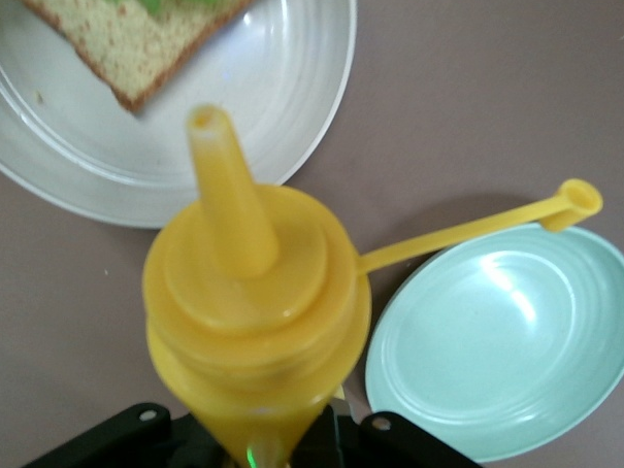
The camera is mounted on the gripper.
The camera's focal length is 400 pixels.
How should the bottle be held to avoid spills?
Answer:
Grip it gently and keep it upright, since its nozzle cap is open and squeezing could push out the contents.
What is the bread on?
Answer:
The pale white or grey plate
Relative to the surface at [234, 228], how far back does the surface at [300, 101] sit?
Answer:
It's 128mm deeper.
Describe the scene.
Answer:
A black gripper holds a yellow squeeze bottle with its cap hanging open to the side. Behind it on a grey-brown surface are a pale plate with a slice of bread topped with something green, and an empty mint-green plate.
Compute the depth of the bread @ [135, 54] in camera coordinates.
Answer:
Roughly 185mm.
Find the distance between the yellow squeeze bottle @ [256, 316] and the camera.
Answer:
82mm.
